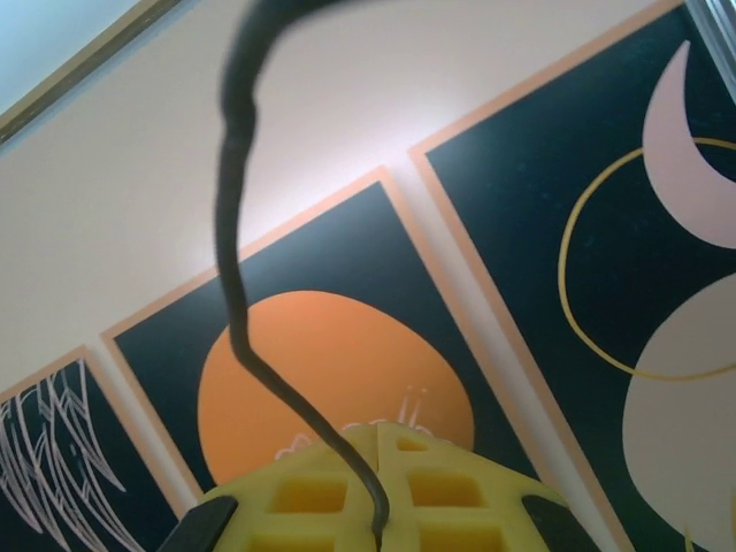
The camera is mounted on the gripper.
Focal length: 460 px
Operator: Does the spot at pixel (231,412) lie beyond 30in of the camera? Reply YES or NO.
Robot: NO
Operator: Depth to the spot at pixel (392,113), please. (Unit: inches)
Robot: 15
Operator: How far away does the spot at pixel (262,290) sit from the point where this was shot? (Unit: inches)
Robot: 16
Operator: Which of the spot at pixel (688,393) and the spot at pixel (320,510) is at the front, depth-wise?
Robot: spot at pixel (320,510)
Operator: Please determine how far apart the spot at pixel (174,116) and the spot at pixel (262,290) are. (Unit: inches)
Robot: 7
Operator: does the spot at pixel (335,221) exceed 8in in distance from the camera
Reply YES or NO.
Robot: YES
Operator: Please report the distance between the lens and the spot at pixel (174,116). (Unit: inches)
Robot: 16
